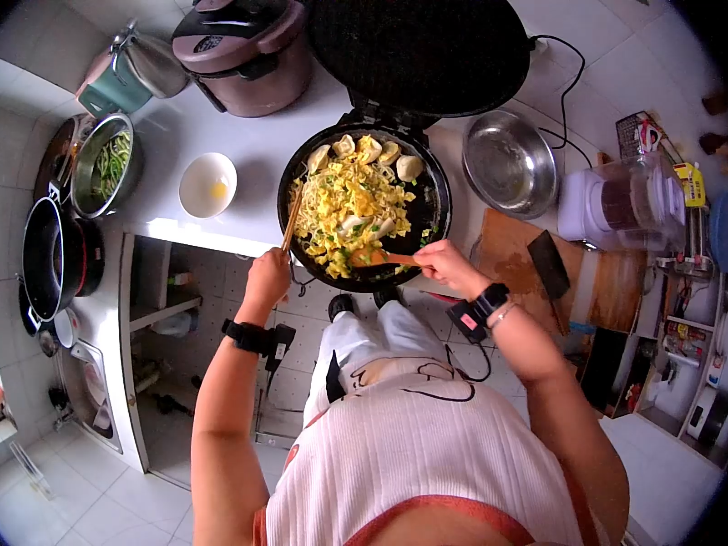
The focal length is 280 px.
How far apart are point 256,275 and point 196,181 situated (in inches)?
11.38

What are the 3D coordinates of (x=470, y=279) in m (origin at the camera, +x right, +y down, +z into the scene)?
(0.162, 0.009, 0.401)

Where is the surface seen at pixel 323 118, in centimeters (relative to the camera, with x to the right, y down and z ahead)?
(-8.4, -34.2, 54.4)

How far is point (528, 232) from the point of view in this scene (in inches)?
23.69

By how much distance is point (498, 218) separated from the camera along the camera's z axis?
1.970 ft

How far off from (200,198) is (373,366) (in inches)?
18.78

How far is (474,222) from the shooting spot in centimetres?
60.7

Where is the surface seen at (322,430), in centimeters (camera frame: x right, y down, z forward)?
(-3.9, 15.7, 24.5)

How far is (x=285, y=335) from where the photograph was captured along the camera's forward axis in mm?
376

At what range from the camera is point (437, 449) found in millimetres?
205

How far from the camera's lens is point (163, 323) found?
3.436 feet

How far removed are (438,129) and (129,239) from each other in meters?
0.887

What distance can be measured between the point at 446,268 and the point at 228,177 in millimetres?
453

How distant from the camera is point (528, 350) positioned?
1.076 feet

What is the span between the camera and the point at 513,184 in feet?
2.018

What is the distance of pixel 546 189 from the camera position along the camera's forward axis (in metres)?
0.546
